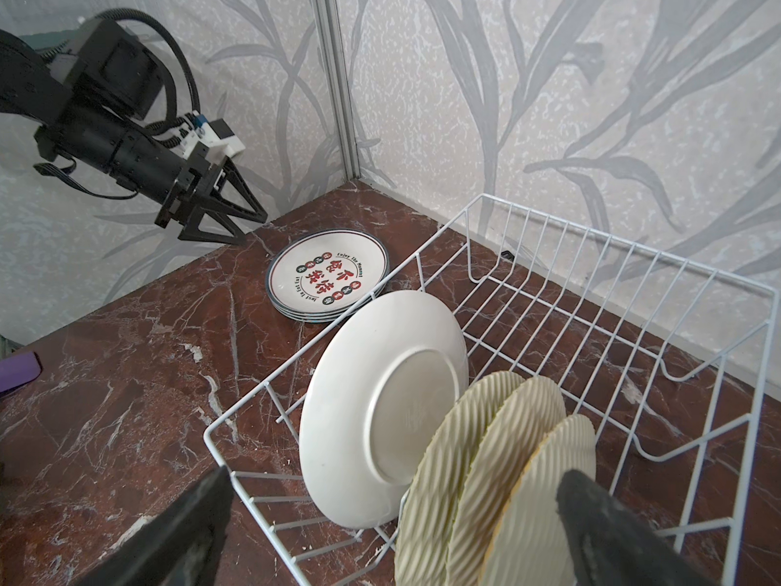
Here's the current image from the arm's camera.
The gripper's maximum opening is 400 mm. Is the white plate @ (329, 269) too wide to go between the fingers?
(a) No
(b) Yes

(a) No

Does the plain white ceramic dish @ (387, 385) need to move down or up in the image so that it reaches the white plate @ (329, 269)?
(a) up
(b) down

(a) up

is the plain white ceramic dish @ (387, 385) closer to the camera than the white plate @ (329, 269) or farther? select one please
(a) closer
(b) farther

(a) closer

